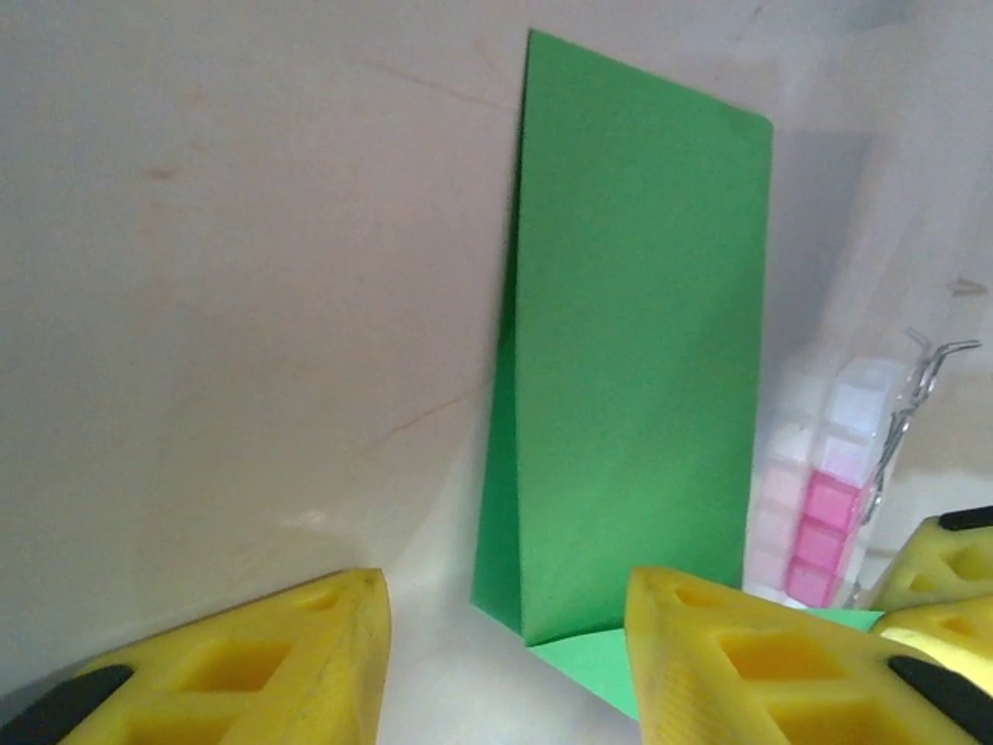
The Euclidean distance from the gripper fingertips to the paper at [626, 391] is 5.3 cm.
